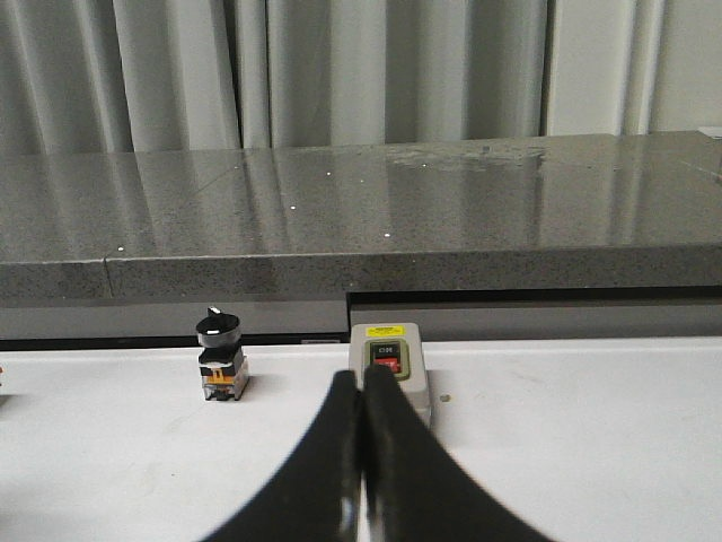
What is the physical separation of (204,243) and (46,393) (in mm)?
191

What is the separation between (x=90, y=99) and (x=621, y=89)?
3.304 ft

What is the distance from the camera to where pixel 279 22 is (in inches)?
39.47

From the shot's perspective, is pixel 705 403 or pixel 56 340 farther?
pixel 56 340

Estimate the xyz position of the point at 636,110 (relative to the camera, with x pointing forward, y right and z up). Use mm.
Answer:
(1041, 519, 274)

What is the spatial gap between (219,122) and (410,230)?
2.108 ft

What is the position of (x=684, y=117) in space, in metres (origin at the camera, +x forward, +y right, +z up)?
(1.050, 0.612, 0.262)

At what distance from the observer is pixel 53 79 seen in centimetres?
108.2

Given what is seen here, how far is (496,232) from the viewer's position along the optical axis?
552 millimetres

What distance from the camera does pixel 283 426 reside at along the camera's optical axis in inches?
17.06

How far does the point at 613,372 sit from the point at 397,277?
20.3cm

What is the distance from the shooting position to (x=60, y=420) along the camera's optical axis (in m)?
0.455

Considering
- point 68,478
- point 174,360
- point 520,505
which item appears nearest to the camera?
point 520,505

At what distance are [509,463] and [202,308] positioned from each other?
315 mm

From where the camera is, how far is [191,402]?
1.537ft

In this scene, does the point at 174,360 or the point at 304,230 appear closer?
the point at 174,360

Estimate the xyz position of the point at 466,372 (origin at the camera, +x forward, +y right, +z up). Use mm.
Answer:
(492, 96, -101)

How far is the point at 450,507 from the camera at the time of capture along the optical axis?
66 millimetres

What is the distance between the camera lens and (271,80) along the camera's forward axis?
1045mm

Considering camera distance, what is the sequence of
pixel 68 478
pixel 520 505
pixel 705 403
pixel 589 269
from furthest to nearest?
1. pixel 589 269
2. pixel 705 403
3. pixel 68 478
4. pixel 520 505

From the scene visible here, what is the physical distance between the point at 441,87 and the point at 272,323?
69.9cm

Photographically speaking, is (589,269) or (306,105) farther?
(306,105)

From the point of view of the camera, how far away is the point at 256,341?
558mm
